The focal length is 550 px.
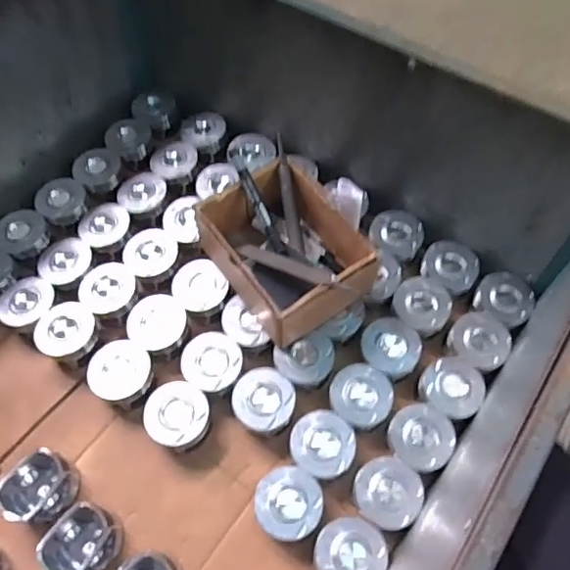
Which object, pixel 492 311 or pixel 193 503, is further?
pixel 492 311

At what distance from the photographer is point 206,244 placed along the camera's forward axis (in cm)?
73.8

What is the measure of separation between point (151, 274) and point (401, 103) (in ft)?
1.283

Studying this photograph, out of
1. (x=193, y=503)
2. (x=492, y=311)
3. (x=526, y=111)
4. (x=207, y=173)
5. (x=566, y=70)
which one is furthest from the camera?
(x=566, y=70)

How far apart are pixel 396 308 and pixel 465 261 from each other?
4.78 inches

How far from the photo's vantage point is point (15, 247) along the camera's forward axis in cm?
80.1

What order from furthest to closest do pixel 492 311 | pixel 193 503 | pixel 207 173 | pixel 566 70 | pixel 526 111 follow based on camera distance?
1. pixel 566 70
2. pixel 207 173
3. pixel 492 311
4. pixel 193 503
5. pixel 526 111

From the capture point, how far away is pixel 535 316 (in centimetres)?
71.3

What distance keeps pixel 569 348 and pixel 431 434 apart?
0.255 meters

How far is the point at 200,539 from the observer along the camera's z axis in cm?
62.9

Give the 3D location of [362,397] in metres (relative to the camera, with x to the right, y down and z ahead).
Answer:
(0.094, 0.136, 0.664)

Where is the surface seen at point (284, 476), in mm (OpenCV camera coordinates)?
(-1, 217, 622)

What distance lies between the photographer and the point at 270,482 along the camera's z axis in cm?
61.6

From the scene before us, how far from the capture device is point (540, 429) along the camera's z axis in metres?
0.395

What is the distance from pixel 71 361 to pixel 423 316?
46.5 cm

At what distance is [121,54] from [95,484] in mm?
616

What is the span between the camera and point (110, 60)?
0.827m

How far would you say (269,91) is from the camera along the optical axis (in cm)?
80.7

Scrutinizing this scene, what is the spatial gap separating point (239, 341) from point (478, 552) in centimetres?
40.3

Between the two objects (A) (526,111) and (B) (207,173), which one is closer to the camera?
(A) (526,111)

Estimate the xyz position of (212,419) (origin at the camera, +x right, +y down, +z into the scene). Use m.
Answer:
(-0.092, 0.170, 0.692)

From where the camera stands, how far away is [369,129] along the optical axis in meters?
0.733
